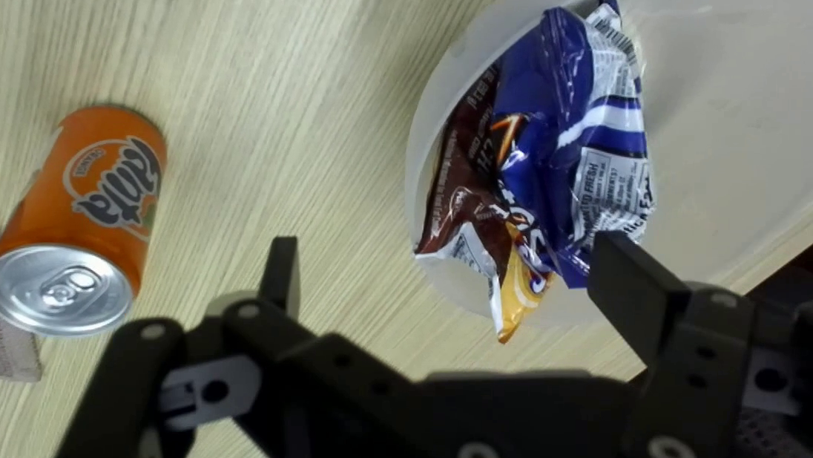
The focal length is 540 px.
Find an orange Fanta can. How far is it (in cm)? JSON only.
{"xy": [93, 200], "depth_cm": 21.9}
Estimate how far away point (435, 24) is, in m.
0.27
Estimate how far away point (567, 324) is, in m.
0.30
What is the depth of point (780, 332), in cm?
11.1
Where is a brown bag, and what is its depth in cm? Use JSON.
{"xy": [465, 208], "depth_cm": 24.6}
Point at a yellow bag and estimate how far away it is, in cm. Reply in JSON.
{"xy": [521, 292], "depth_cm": 26.4}
